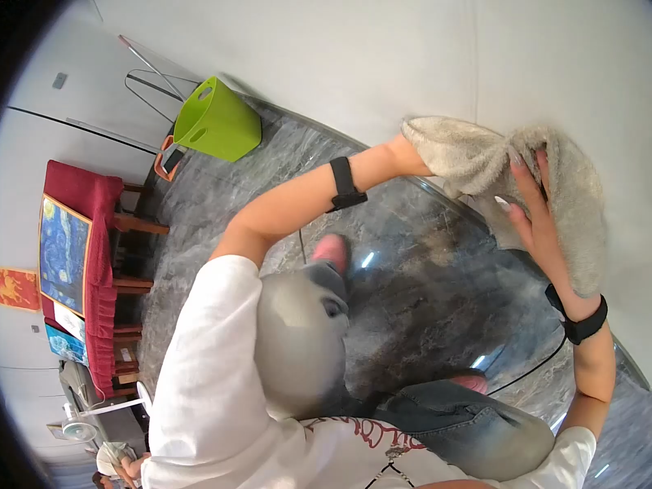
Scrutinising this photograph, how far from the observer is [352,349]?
635mm

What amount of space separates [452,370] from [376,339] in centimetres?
21.6

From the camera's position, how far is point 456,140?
225mm

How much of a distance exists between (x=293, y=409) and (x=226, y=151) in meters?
0.882

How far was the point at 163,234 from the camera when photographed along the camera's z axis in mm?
1251

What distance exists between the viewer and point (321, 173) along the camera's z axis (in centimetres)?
31.0

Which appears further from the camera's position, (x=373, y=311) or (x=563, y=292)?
(x=373, y=311)

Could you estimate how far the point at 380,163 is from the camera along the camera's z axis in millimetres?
311

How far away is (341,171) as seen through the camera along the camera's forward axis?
0.309 meters

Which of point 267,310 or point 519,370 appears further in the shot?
point 519,370

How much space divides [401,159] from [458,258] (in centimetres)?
34.5

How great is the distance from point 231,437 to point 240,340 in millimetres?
74

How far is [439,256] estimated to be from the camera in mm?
558

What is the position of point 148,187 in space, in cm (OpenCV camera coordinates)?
(-127.3, -40.7, 142.6)

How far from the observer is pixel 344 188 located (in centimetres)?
30.9

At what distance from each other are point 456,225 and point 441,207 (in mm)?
59

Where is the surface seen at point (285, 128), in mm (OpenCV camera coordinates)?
(-158, -423, 850)

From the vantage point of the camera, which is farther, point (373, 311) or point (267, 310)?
point (373, 311)

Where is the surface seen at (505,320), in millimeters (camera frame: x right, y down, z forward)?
(416, 178, 460)

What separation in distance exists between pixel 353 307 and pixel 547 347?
1.741 ft

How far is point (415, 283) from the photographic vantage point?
1.910 ft
